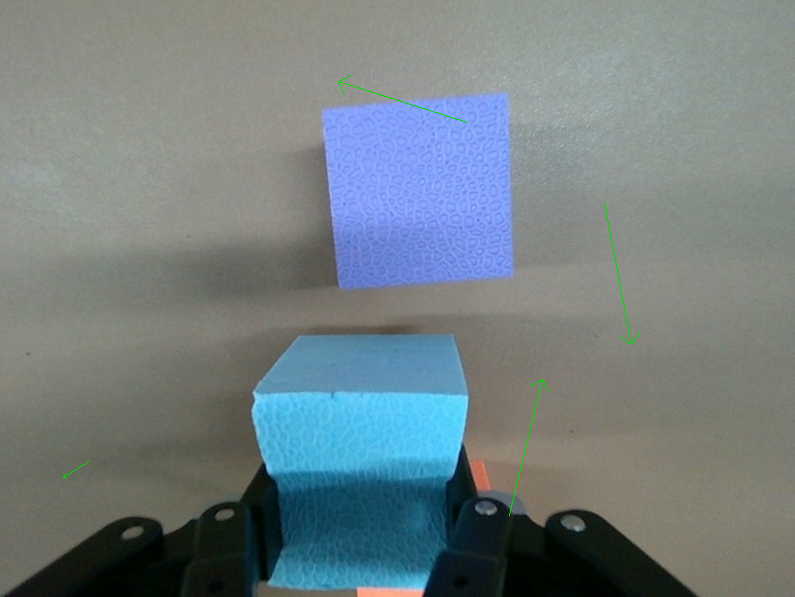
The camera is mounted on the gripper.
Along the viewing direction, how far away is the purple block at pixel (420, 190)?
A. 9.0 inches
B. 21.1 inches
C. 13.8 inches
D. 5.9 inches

D

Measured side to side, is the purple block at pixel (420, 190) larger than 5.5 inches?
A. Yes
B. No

B

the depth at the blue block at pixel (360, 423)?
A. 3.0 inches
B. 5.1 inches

B

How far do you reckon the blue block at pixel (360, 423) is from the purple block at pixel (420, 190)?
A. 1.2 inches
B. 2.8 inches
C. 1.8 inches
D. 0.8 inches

B

